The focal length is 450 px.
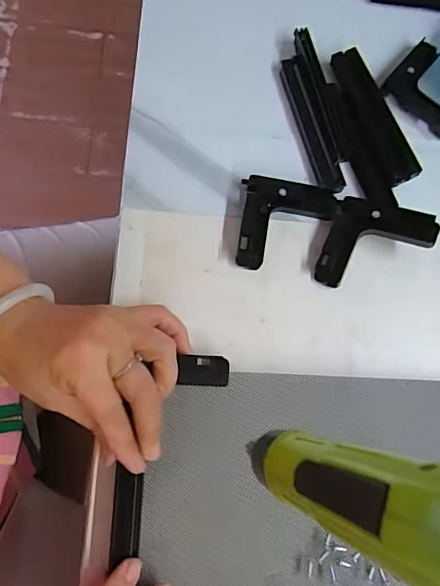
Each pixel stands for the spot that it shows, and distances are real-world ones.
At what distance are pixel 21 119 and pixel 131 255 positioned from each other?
1042mm

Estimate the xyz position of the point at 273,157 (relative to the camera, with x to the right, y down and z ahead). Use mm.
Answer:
(44, -112, 377)

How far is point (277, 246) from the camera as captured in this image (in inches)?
14.20

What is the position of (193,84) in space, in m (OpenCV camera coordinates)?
(-0.023, -0.180, 0.391)

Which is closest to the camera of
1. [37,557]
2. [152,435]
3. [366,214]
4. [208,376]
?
[152,435]

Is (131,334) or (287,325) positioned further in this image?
(287,325)

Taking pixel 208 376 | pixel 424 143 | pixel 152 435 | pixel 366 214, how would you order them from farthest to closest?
pixel 424 143 > pixel 366 214 > pixel 208 376 > pixel 152 435

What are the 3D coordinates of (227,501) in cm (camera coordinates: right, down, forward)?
(0.5, 14.6, 31.4)

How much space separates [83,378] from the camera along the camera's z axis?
267 millimetres

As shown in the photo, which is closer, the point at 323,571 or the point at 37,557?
the point at 323,571

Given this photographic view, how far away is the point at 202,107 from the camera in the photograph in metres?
0.387

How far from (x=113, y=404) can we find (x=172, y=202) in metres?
0.169

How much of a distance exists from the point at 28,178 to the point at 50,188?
63mm

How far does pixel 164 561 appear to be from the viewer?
300 mm

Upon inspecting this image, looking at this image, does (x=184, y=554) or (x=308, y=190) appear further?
(x=308, y=190)

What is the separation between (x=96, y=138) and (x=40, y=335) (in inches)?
40.73

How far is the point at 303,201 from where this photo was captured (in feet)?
1.195

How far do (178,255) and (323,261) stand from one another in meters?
0.114

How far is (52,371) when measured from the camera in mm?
268

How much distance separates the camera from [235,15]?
0.411 m

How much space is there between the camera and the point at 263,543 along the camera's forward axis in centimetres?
30.7

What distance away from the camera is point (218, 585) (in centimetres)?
29.8

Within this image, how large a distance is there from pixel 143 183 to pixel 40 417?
337 mm
